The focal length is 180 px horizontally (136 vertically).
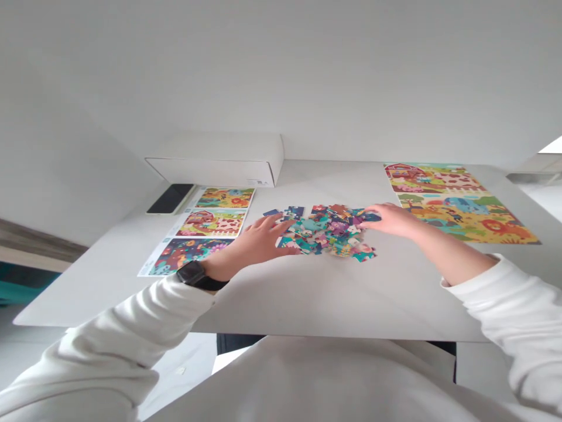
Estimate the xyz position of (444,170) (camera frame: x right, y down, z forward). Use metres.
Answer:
(0.634, -0.212, 0.626)

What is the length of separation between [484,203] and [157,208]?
0.996m

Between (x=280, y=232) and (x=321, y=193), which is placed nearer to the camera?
(x=280, y=232)

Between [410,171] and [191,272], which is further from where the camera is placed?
[410,171]

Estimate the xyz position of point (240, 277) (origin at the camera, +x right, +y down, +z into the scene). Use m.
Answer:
(-0.084, 0.187, 0.408)

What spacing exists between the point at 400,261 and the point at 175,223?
0.591 metres

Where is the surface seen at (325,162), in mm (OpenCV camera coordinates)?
(178, -259, 729)

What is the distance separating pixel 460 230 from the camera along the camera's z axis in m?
0.417

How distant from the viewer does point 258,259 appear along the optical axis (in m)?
0.354

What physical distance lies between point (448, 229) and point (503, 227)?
0.167 m

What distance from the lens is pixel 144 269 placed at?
1.508 ft

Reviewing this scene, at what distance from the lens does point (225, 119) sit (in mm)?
759

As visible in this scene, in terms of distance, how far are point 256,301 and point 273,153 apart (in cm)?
59.2

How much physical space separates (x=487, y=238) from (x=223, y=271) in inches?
24.96

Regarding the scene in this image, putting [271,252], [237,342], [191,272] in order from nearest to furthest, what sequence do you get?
[191,272] < [271,252] < [237,342]

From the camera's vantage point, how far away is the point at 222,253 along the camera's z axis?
1.084ft

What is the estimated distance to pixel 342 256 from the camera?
395mm

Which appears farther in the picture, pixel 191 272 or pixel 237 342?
pixel 237 342

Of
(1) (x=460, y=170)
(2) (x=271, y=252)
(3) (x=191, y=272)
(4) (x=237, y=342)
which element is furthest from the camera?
(1) (x=460, y=170)

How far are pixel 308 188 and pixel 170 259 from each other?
443mm

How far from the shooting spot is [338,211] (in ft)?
1.675

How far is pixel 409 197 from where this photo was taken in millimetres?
529

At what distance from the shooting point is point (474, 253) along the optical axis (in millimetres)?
257
